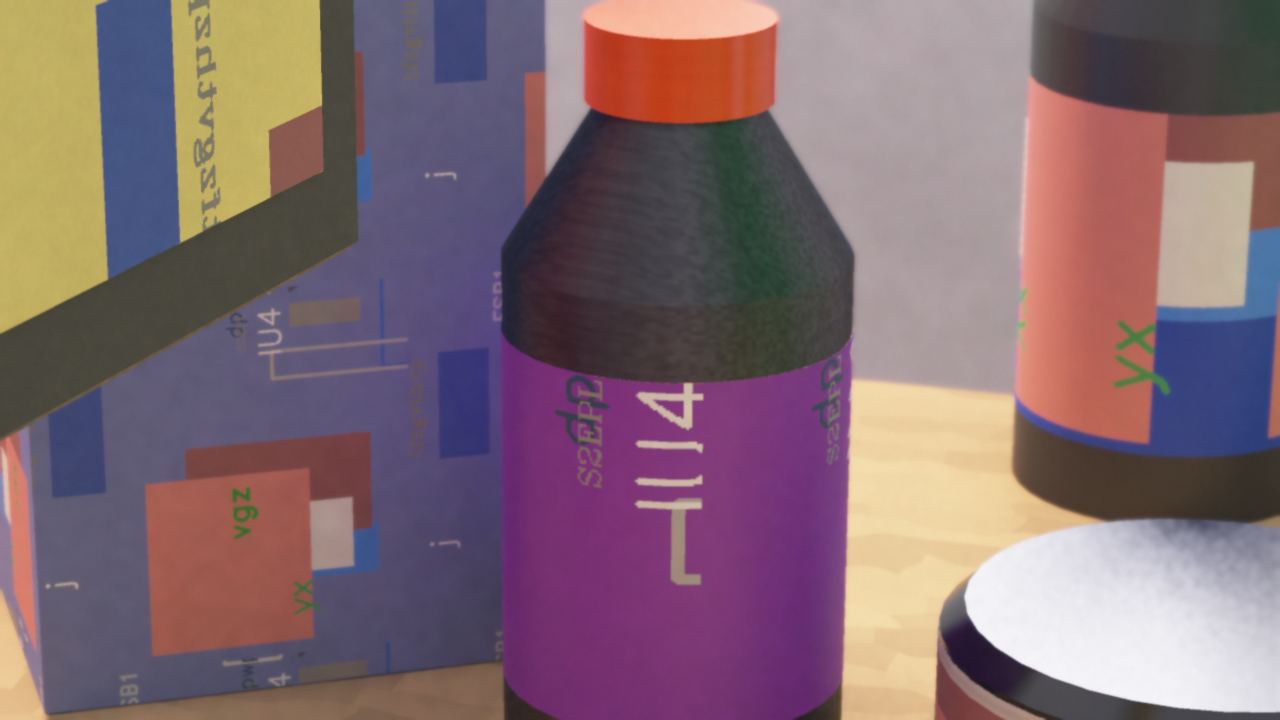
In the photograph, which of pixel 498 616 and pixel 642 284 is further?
pixel 498 616

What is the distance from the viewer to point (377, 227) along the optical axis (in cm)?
56.1

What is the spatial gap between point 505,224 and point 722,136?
6.5cm

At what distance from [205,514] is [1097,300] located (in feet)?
0.602

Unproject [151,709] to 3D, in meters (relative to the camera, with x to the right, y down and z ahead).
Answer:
(-0.083, 0.059, 0.574)

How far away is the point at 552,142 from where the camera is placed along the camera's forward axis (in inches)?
44.18

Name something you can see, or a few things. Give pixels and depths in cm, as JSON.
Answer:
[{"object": "bottle", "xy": [676, 392], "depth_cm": 51.1}]

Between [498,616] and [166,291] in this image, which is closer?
[166,291]

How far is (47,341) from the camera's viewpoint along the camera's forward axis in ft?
1.126

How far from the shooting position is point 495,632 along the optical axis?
23.26 inches

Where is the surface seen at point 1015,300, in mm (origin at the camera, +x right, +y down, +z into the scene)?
(122, -19, 1095)

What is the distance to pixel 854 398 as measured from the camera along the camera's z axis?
727mm

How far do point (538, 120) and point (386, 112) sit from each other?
0.026m

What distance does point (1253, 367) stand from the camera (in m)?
0.648

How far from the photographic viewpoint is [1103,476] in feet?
2.157

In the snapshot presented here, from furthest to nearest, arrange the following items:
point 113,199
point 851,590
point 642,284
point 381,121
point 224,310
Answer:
point 851,590, point 381,121, point 642,284, point 224,310, point 113,199

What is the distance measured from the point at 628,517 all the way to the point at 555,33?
60.6 cm

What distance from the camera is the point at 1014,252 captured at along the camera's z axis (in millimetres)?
1090
